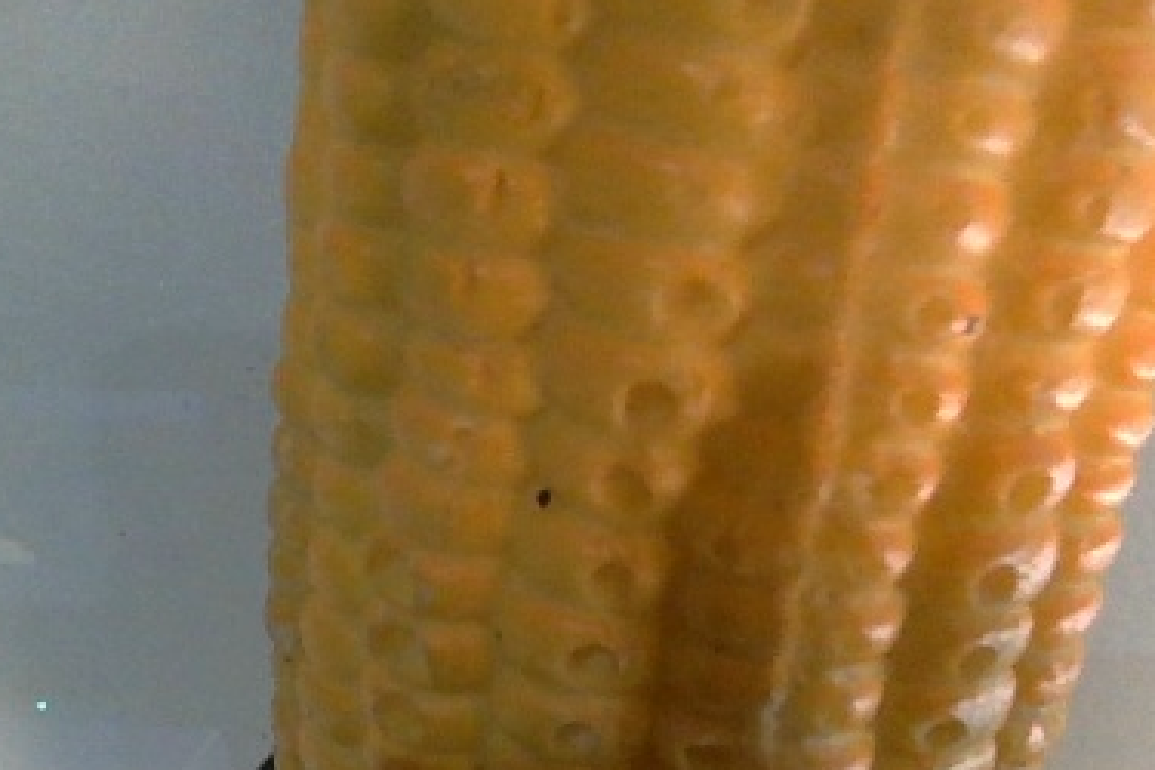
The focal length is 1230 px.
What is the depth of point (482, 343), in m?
0.06
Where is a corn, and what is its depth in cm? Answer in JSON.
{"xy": [771, 118], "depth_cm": 5.2}
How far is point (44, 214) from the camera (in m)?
0.10
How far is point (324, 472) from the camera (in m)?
0.07
